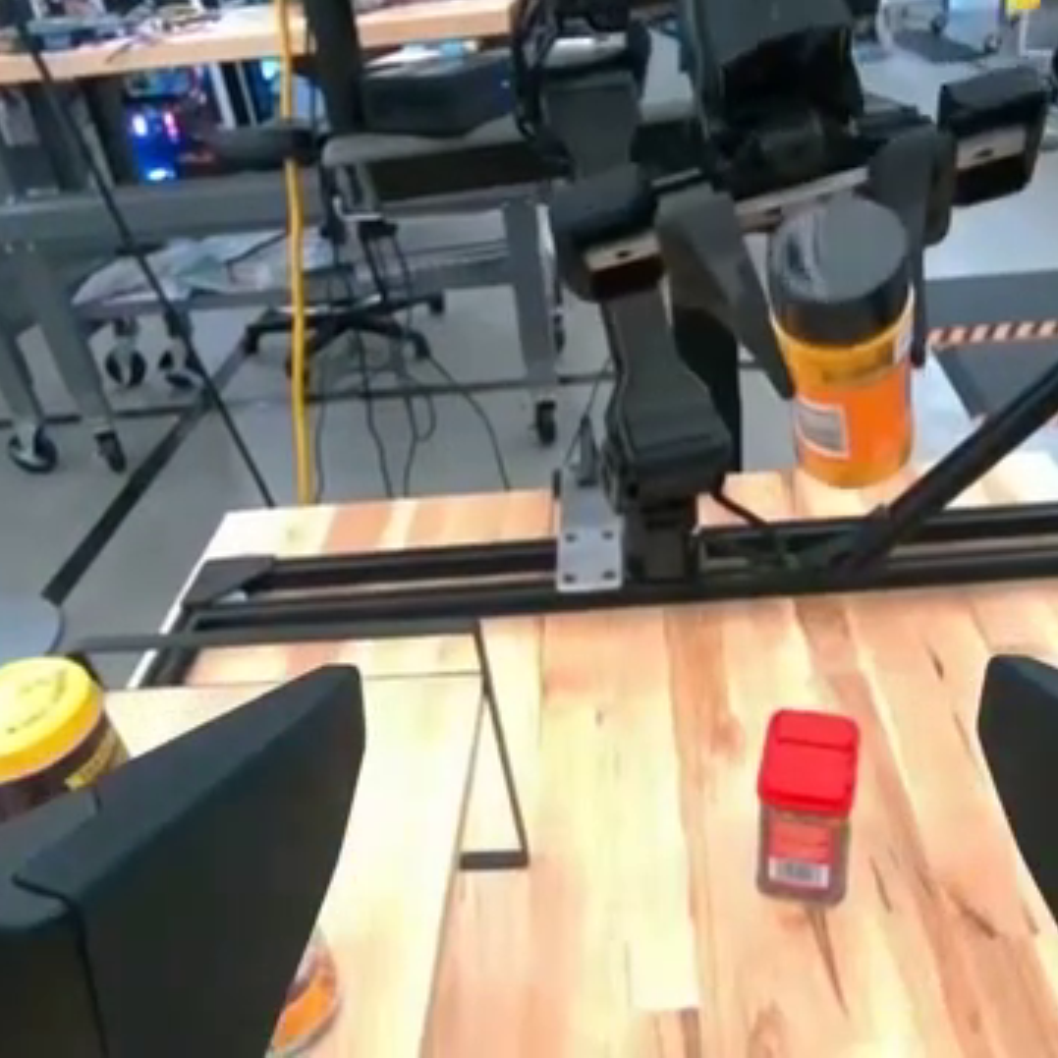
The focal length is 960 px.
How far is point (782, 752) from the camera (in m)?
0.493
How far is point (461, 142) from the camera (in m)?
1.151
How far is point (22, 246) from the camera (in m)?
2.237
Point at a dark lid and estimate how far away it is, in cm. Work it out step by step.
Pixel: (838, 246)
Opposite edges: (829, 201), (849, 344)
Size in the image = √((849 - 829)² + (344 - 201)²) = 144 px
Actual size ≈ 4.8 cm
Distance from the camera = focal length × actual size / size in the image = 960 × 4.8 / 144 = 32.0 cm
